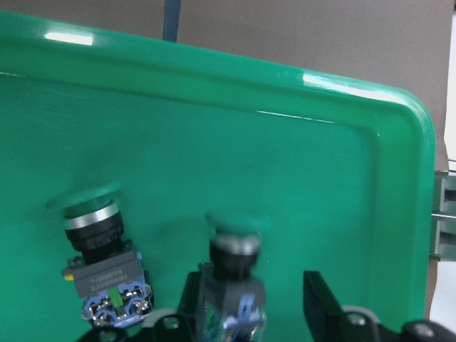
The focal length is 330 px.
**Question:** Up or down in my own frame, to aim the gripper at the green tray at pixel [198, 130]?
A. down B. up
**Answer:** B. up

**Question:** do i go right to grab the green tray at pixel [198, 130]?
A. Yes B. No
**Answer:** B. No

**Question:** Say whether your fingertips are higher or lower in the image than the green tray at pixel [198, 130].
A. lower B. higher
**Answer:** A. lower

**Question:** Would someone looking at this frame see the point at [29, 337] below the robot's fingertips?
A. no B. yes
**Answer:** B. yes

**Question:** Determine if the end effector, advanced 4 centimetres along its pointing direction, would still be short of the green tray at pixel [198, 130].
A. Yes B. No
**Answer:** A. Yes

